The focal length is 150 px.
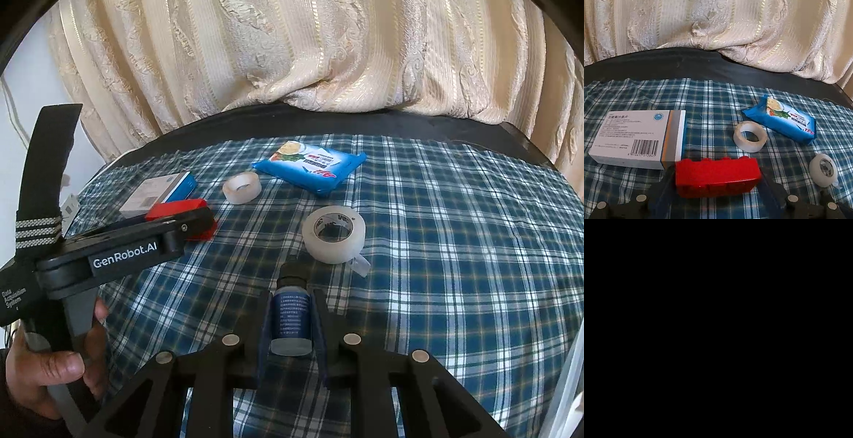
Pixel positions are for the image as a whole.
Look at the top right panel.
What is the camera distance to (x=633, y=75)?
24.8 centimetres

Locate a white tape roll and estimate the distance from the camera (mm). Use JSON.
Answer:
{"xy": [823, 169], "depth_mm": 132}

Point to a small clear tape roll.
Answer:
(750, 136)

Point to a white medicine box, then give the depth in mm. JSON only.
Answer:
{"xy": [638, 138], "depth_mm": 121}

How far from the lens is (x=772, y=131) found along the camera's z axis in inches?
7.15

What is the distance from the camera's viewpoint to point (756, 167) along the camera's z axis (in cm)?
10.3

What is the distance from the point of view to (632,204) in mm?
58

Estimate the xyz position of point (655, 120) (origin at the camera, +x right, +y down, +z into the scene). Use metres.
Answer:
(-0.065, 0.010, 0.141)

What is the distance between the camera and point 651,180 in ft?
0.368

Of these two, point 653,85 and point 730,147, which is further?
point 653,85

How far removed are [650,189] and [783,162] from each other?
14.0 cm

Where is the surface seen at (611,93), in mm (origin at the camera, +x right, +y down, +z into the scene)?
(-181, -35, 201)

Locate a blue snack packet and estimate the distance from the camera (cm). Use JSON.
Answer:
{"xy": [788, 118], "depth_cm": 17.7}

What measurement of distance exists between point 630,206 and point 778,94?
0.897 feet

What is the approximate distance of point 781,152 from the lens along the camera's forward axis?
0.517 feet

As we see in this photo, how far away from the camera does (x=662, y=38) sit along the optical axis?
1.021 feet

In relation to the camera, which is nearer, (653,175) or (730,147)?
(653,175)

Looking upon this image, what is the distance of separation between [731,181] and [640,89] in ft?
0.653

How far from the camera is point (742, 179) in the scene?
9.4 centimetres

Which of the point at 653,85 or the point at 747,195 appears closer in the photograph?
the point at 747,195

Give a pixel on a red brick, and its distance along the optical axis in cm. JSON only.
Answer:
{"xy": [717, 176], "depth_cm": 9.5}

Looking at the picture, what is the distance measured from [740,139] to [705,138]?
39mm
